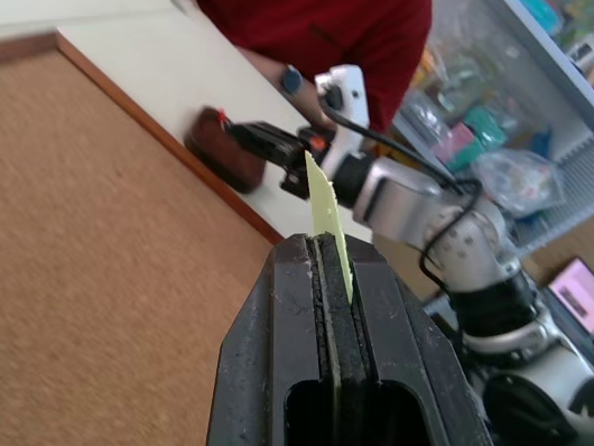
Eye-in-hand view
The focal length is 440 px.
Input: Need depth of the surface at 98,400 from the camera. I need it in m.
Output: about 0.201 meters
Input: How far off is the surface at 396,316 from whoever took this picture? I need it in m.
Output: about 0.068 meters
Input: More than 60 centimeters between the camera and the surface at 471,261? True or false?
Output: false
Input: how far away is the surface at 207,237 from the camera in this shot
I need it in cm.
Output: about 33.4 centimeters
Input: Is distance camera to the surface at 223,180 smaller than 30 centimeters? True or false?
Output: false
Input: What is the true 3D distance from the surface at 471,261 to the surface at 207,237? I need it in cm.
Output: about 21.0 centimeters
